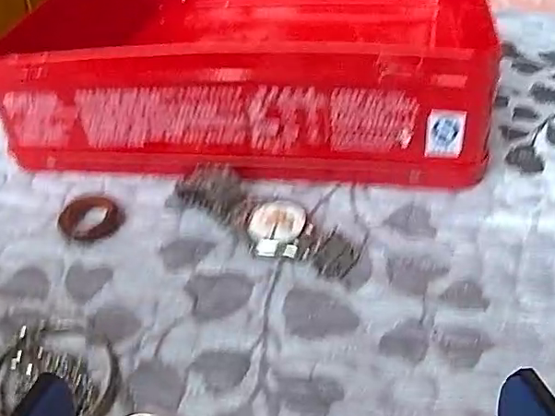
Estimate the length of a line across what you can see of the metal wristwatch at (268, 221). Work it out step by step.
Real span ≈ 2.5 cm
Edge pixels: (253, 252), (279, 200)
Apparent span = √((279 − 253)² + (252 − 200)²) = 58 px
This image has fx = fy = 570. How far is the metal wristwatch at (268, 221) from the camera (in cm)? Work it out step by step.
Distance = focal length × real span / apparent span = 570 × 2.5 / 58 = 24.6 cm
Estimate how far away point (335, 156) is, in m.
0.249
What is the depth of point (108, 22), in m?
0.374
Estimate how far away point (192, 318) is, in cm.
21.0
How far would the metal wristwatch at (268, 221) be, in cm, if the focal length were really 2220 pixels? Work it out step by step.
Distance = focal length × real span / apparent span = 2220 × 2.5 / 58 = 95.7 cm
